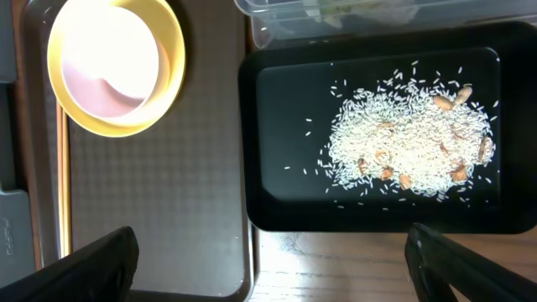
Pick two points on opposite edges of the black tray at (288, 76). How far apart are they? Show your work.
Actual span ≈ 19.7 cm
Edge pixels: (388, 36), (388, 231)
Span in the image = 231 − 36 = 195 px
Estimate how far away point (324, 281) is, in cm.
31.7
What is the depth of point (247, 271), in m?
0.331
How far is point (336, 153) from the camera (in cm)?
30.1
